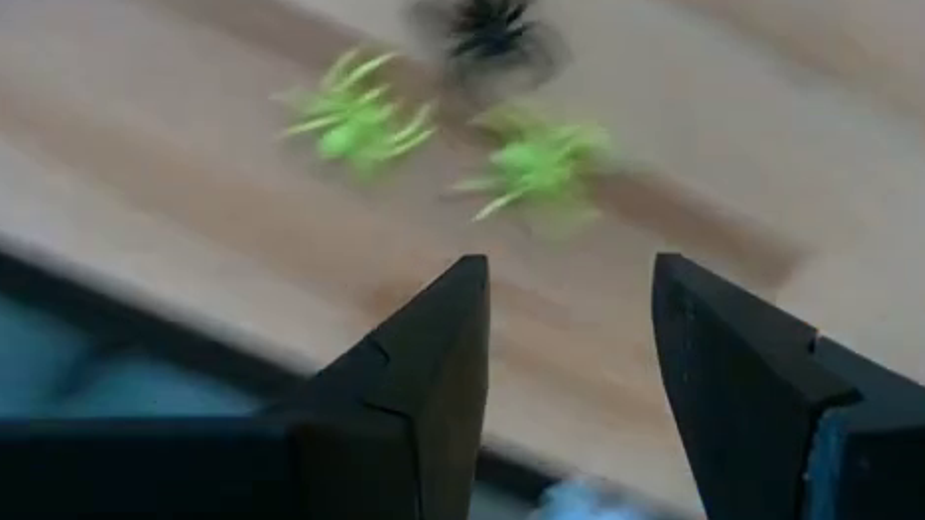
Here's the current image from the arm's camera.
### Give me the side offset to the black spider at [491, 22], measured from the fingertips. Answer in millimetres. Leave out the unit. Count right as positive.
-17

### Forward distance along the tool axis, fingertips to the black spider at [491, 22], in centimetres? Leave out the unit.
4.4

